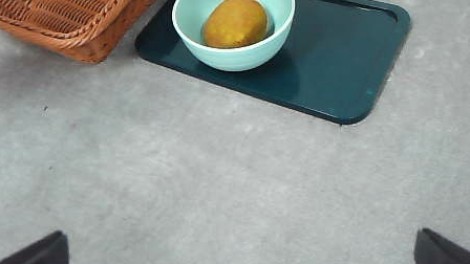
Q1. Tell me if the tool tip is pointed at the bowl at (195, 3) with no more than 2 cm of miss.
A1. no

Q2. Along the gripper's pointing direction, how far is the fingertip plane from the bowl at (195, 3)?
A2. 40.1 cm

